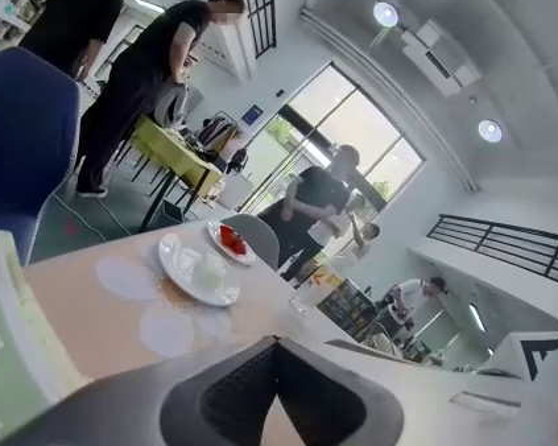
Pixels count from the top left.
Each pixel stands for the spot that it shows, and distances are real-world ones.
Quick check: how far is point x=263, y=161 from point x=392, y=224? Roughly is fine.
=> It's about 324 centimeters.
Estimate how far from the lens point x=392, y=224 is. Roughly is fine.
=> Roughly 426 centimeters from the viewpoint.
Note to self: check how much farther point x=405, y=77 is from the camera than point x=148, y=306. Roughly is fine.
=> 332 centimeters.
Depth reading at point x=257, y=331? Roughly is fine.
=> About 28 centimeters from the camera.
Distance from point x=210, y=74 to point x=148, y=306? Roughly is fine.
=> Looks like 508 centimeters.
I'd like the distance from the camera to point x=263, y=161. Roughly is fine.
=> The camera is 425 centimeters from point x=263, y=161.
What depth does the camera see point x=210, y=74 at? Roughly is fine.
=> Around 375 centimeters.
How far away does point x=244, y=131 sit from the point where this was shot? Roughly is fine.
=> Looks like 399 centimeters.
